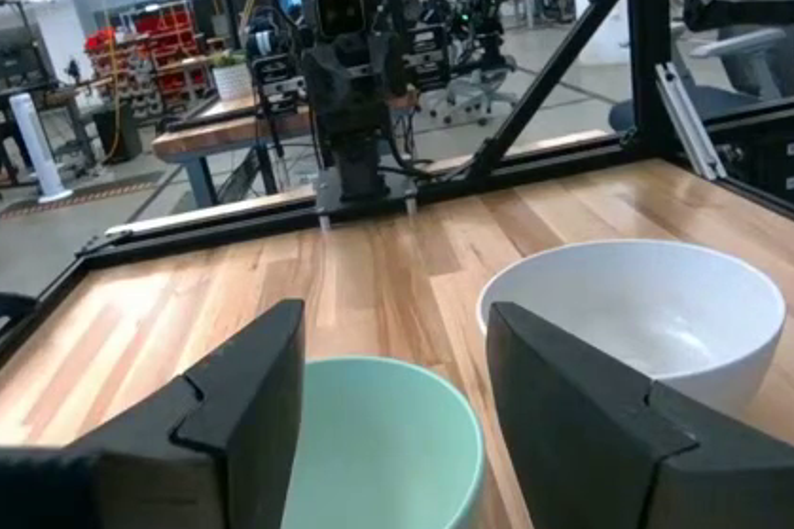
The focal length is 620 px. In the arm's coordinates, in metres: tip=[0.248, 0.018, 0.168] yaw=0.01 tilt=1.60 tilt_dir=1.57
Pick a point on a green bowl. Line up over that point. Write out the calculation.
Green bowl: at (395, 450)
Where the gripper would land: below the picture
Gap right in the picture ~ -0.020 m
Gap up in the picture ~ 0.152 m
Picture right, in the arm's axes = (cos(yaw), sin(yaw)) = (cos(0.01), sin(0.01)) = (1.000, 0.010)
Picture up, in the arm's axes = (-sin(yaw), cos(yaw)) = (-0.010, 1.000)
Move = gap right * picture right + gap up * picture up = -0.020 * (1.000, 0.010) + 0.152 * (-0.010, 1.000) = (-0.022, 0.152) m
New position = tip + move = (0.248, 0.018) + (-0.022, 0.152) = (0.226, 0.170) m
Distance to move = sqrt((-0.022)**2 + 0.152**2) = 0.154 m
Lined up before moving (within 0.02 m)? 0.154 >= 0.02, so no
